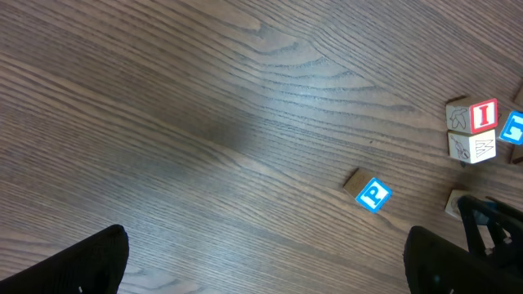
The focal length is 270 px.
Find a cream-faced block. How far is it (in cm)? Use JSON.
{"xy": [471, 147], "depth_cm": 27.4}
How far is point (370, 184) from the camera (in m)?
0.266
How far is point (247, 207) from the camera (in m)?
0.287
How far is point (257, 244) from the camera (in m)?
0.300
